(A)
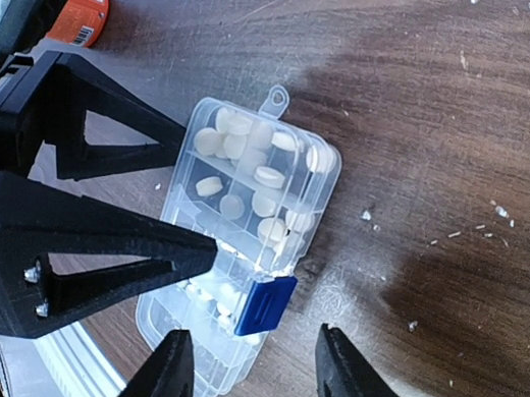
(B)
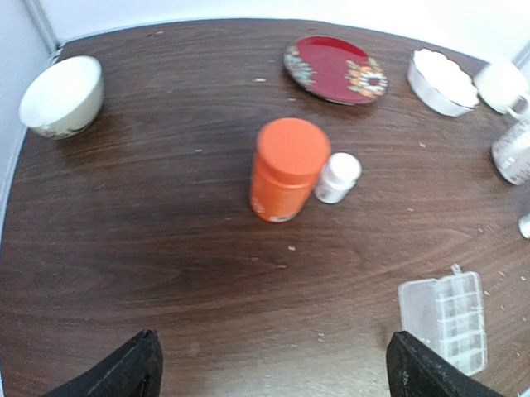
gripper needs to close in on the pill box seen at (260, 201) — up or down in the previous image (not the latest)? up
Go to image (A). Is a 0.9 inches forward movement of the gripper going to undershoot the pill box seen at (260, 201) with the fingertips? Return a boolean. true
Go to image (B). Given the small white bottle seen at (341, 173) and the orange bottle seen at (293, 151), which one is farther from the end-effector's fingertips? the small white bottle
